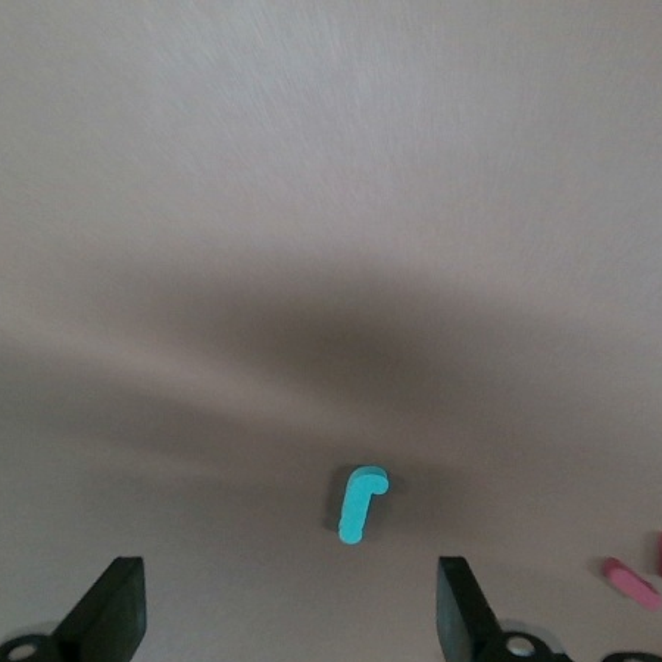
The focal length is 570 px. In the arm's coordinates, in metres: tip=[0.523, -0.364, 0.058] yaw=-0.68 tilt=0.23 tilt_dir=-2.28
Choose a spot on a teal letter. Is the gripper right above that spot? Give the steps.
Teal letter: pixel (361, 503)
Spot straight below the gripper: (301, 462)
Offset right in the image ≈ 0.024 m
Offset up in the image ≈ -0.015 m
Image right, in the arm's axes = (cos(yaw), sin(yaw)) = (cos(-0.68), sin(-0.68)) = (0.778, -0.629)
Image up, in the arm's axes = (-sin(yaw), cos(yaw)) = (0.629, 0.778)
Move = offset right * image right + offset up * image up = 0.024 * (0.778, -0.629) + (-0.015) * (0.629, 0.778) = (0.009, -0.027) m
Goal = tip + move = (0.523, -0.364) + (0.009, -0.027) = (0.532, -0.391) m
Length of the move = sqrt(0.009^2 + (-0.027)^2) = 0.028 m
Lined up (within 0.02 m)? 0.028 >= 0.02, so no
